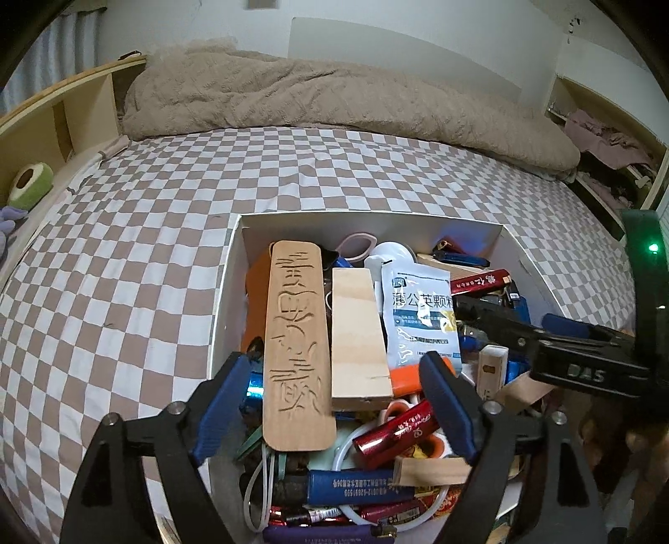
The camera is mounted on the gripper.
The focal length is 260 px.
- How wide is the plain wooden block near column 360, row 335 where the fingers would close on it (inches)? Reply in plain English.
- In reality, the plain wooden block near column 360, row 335 is 1.2 inches wide.
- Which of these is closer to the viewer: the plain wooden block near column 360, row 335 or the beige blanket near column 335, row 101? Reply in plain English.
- The plain wooden block near column 360, row 335 and the beige blanket near column 335, row 101 differ in depth, and the closer of them is the plain wooden block.
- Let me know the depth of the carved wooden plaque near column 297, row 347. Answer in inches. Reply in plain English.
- The depth of the carved wooden plaque near column 297, row 347 is 6.3 inches.
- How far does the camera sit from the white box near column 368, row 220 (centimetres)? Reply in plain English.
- From the lens, the white box near column 368, row 220 is about 24.0 centimetres away.
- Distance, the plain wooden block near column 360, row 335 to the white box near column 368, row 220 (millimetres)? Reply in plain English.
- The straight-line distance between the plain wooden block near column 360, row 335 and the white box near column 368, row 220 is 127 millimetres.
